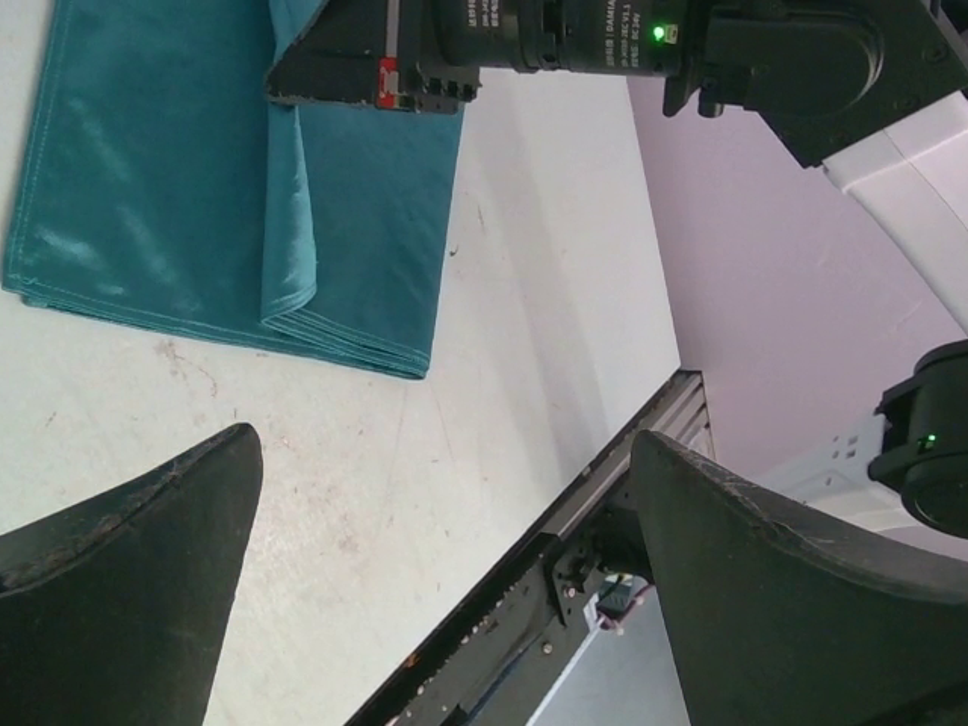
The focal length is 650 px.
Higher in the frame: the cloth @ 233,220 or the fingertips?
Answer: The cloth @ 233,220.
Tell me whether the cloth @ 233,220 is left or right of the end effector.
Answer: Left.
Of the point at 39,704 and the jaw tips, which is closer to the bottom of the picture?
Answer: The point at 39,704.
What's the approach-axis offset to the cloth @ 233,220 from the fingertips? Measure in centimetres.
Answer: Around 21.5 centimetres.
